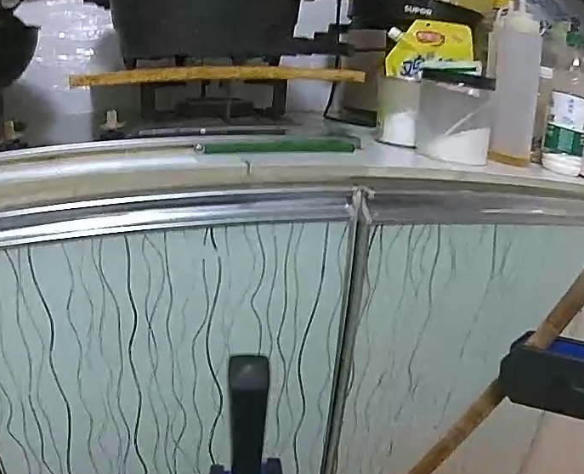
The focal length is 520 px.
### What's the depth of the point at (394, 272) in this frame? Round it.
approx. 0.60 m

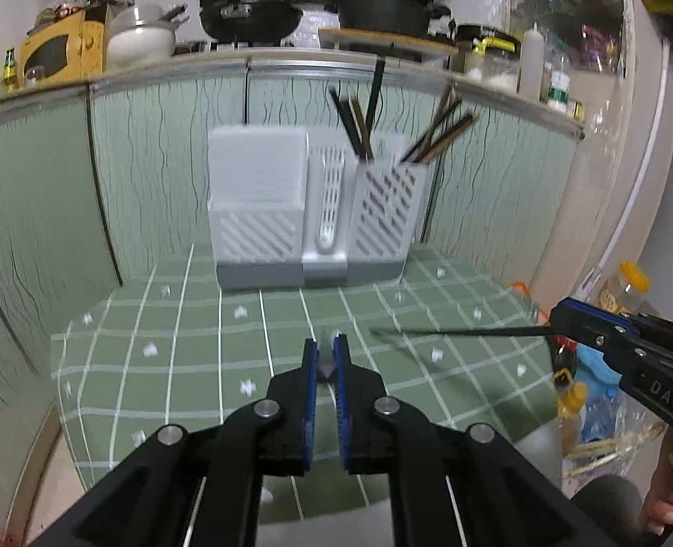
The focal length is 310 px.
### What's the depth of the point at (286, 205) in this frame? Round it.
approx. 0.32 m

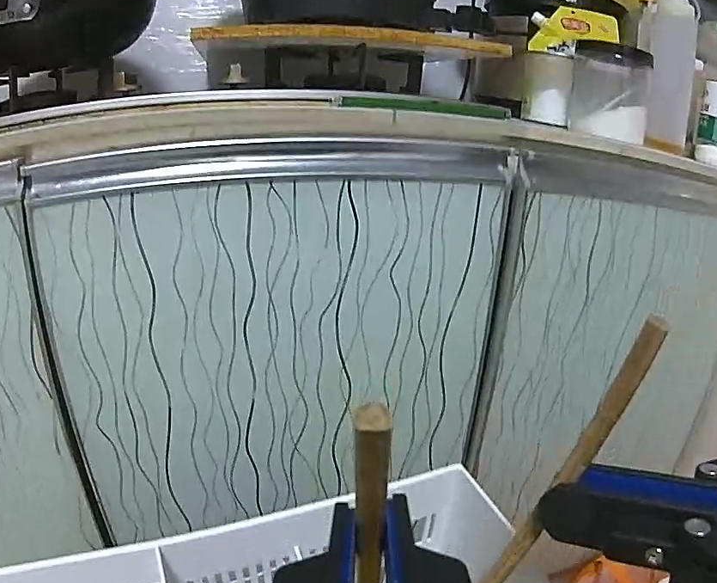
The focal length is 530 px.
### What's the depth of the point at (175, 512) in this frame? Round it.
approx. 0.54 m

